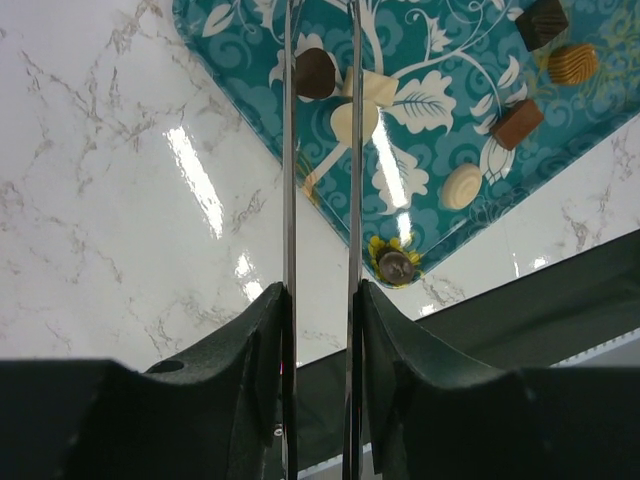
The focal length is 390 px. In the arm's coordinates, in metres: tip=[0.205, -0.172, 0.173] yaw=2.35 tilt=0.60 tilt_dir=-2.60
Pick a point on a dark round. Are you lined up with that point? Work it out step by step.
Dark round: at (314, 65)
Spot straight below the gripper: (288, 204)
Offset right in the picture ≈ 0.017 m
Offset up in the picture ≈ 0.096 m
Picture right, in the arm's axes = (cos(yaw), sin(yaw)) = (cos(2.35), sin(2.35)) = (-0.703, 0.711)
Picture up, in the arm's axes = (-sin(yaw), cos(yaw)) = (-0.711, -0.703)
Move = offset right × picture right + offset up × picture up = 0.017 × (-0.703, 0.711) + 0.096 × (-0.711, -0.703) = (-0.080, -0.055) m
Target = tip + move = (0.205, -0.172) + (-0.080, -0.055) = (0.125, -0.227) m
Length of the move = √((-0.080)² + (-0.055)²) = 0.097 m
Lined up (within 0.02 m)? 0.097 ≥ 0.02, so no
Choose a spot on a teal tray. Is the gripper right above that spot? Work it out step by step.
Teal tray: at (461, 62)
Spot straight below the gripper: (288, 204)
Offset right in the picture ≈ 0.128 m
Offset up in the picture ≈ 0.103 m
Picture right, in the arm's axes = (cos(yaw), sin(yaw)) = (cos(2.35), sin(2.35)) = (-0.703, 0.711)
Picture up, in the arm's axes = (-sin(yaw), cos(yaw)) = (-0.711, -0.703)
Move = offset right × picture right + offset up × picture up = 0.128 × (-0.703, 0.711) + 0.103 × (-0.711, -0.703) = (-0.163, 0.019) m
Target = tip + move = (0.205, -0.172) + (-0.163, 0.019) = (0.042, -0.153) m
Length of the move = √((-0.163)² + 0.019²) = 0.164 m
Lined up (within 0.02 m)? 0.164 ≥ 0.02, so no
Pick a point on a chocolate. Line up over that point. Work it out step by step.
Chocolate: at (521, 120)
Spot straight below the gripper: (288, 204)
Offset right in the picture ≈ 0.174 m
Offset up in the picture ≈ 0.063 m
Picture right, in the arm's axes = (cos(yaw), sin(yaw)) = (cos(2.35), sin(2.35)) = (-0.703, 0.711)
Picture up, in the arm's axes = (-sin(yaw), cos(yaw)) = (-0.711, -0.703)
Move = offset right × picture right + offset up × picture up = 0.174 × (-0.703, 0.711) + 0.063 × (-0.711, -0.703) = (-0.167, 0.079) m
Target = tip + move = (0.205, -0.172) + (-0.167, 0.079) = (0.038, -0.093) m
Length of the move = √((-0.167)² + 0.079²) = 0.185 m
Lined up to begin with (within 0.02 m)? 0.185 ≥ 0.02, so no
